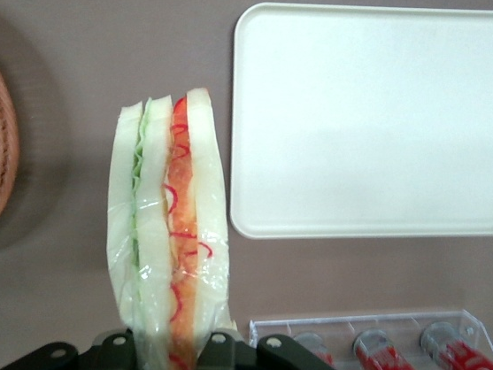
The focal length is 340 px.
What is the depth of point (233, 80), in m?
0.382
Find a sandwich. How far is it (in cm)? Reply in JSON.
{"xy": [167, 228], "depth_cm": 13.1}
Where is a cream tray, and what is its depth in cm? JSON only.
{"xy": [366, 121], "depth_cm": 40.4}
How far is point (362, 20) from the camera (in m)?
0.378
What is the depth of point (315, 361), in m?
0.102
